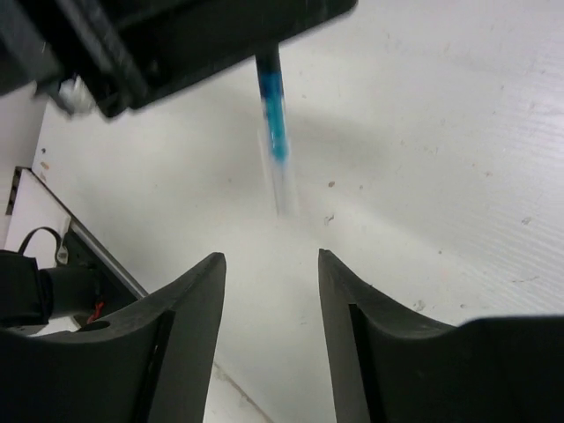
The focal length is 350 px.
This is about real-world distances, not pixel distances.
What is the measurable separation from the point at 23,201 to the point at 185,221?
0.426 meters

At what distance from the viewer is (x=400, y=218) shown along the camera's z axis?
241 millimetres

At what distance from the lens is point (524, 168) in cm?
20.1

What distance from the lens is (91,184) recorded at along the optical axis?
47.6 centimetres

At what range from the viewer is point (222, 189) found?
1.101 feet

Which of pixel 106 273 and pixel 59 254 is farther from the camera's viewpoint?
pixel 59 254

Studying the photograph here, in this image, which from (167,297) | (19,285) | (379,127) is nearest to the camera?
(167,297)

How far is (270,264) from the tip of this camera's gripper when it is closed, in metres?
0.155

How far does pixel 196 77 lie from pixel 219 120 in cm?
22.9

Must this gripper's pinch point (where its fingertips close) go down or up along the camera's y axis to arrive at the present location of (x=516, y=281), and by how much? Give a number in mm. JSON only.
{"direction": "down", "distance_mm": 20}

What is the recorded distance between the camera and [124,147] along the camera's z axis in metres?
0.432

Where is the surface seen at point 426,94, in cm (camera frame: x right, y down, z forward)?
(9.6, -8.0, 23.3)

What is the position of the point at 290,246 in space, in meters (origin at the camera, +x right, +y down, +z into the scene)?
(0.006, 0.027, 0.291)

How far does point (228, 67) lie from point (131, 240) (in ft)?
1.147

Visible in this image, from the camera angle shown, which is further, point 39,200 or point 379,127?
point 39,200

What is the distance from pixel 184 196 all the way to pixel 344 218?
0.598ft

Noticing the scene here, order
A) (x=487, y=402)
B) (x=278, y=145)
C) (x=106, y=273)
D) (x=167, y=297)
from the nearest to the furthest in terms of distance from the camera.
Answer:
(x=487, y=402)
(x=167, y=297)
(x=278, y=145)
(x=106, y=273)

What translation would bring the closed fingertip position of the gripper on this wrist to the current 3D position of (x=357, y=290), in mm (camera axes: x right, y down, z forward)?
(26, 2, -52)

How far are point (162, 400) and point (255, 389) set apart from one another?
0.263 meters

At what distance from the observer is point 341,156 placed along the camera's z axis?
26.7 cm

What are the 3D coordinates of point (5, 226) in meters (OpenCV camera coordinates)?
(-0.511, 0.024, 0.633)

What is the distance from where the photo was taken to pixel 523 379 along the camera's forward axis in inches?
1.17

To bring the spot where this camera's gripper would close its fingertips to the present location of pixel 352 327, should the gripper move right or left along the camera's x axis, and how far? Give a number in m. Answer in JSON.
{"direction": "right", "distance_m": 0.020}

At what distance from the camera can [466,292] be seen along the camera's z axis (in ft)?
0.712

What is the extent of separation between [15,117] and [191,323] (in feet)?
2.196

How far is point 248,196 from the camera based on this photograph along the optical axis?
318mm

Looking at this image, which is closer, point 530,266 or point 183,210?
point 530,266
